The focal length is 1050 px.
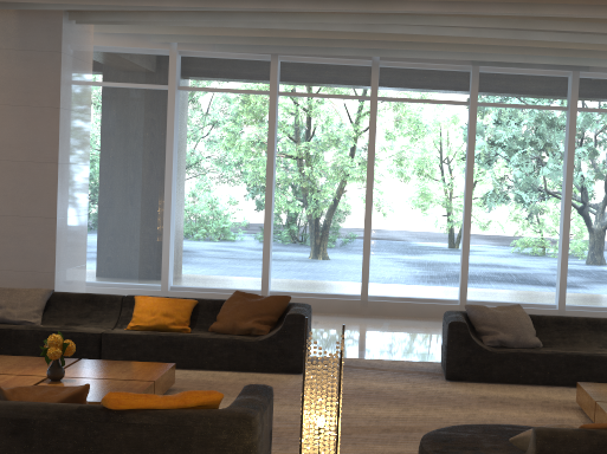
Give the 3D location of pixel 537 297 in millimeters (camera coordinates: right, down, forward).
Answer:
(3299, 992, 14543)

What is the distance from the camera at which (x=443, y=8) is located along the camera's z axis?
9.96 meters

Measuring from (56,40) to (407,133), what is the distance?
490cm

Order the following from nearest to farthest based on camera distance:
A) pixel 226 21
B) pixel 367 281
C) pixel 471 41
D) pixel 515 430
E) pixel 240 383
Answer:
1. pixel 515 430
2. pixel 240 383
3. pixel 226 21
4. pixel 471 41
5. pixel 367 281

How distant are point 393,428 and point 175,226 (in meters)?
7.68

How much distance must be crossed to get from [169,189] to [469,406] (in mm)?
7089

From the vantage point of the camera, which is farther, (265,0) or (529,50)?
(529,50)

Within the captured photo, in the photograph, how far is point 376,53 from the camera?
45.6ft

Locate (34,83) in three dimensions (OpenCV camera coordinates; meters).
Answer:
(-3.01, -1.62, 12.26)

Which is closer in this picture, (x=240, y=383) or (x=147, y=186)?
(x=240, y=383)

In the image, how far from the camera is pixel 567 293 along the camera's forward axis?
47.6 feet

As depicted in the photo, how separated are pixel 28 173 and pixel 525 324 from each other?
19.4ft

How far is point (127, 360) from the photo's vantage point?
9.92 metres

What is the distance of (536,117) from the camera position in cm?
1444

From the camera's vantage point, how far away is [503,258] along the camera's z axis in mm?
14561

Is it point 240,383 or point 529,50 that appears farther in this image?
point 529,50

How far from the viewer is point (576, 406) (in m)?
8.79

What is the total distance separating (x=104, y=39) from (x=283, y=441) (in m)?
8.74

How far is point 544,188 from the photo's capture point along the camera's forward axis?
14468mm

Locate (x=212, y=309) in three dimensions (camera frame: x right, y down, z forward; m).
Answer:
(-0.90, 0.82, 10.57)

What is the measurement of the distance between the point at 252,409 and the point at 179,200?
938 cm

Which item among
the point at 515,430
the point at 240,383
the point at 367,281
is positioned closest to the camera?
the point at 515,430

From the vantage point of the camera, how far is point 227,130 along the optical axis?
14787 millimetres
